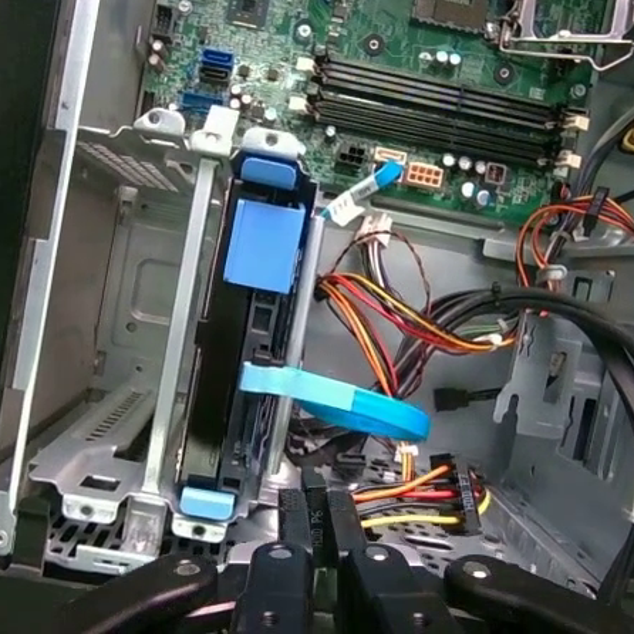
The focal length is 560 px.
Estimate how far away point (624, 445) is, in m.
0.235
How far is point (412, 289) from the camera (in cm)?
33.1
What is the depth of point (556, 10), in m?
0.312
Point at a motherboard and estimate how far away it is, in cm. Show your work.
Position in the image: (367, 54)
Edges: (150, 40), (585, 99)
Size in the image = √((585 − 150)² + (99 − 40)²) = 439 px
Physical size ≈ 24.3 cm
Depth = focal length × physical size ÷ size in the image = 560 × 24.3 ÷ 439 = 31.0 cm
